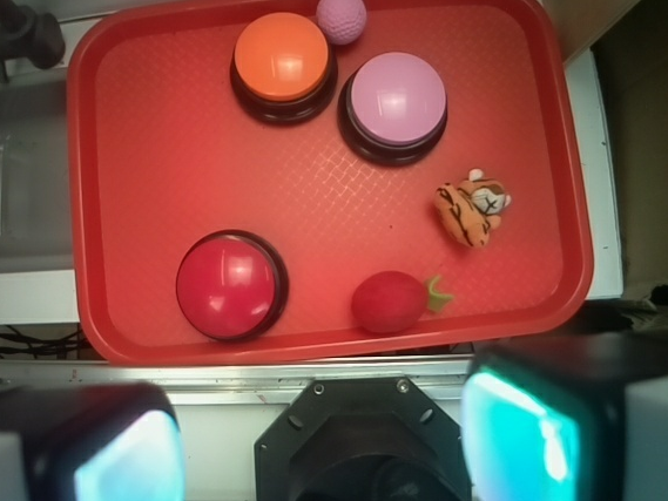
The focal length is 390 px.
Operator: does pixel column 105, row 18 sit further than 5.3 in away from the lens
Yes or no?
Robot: yes
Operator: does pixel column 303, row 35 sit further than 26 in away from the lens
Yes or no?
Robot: no
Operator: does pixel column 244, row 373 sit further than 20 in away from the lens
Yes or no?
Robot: no
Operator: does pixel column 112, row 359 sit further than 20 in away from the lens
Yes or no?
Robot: no
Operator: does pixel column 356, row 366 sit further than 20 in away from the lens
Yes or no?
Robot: no
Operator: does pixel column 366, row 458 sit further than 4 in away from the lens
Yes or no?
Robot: yes
